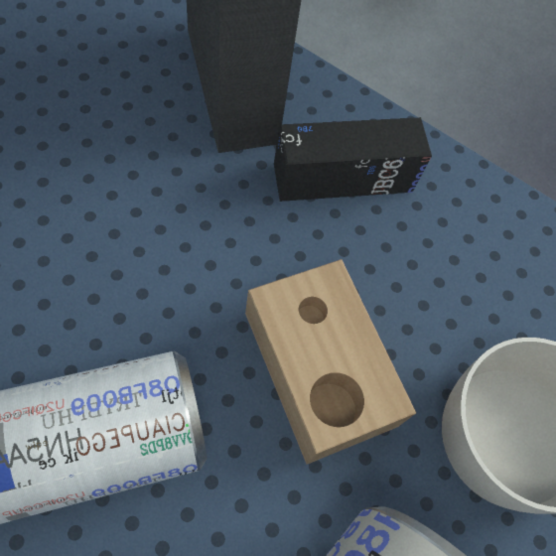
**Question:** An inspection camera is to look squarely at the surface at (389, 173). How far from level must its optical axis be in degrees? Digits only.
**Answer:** 0

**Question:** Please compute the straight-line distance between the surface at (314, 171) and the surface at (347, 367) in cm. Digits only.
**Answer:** 10.9

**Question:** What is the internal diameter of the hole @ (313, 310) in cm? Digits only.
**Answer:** 1.4

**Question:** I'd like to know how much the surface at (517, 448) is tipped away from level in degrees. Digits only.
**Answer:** 0

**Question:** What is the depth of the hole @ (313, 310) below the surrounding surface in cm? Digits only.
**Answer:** 1.2

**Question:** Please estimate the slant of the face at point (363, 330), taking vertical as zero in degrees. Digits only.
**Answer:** 90

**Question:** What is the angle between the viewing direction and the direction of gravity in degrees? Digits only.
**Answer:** 25

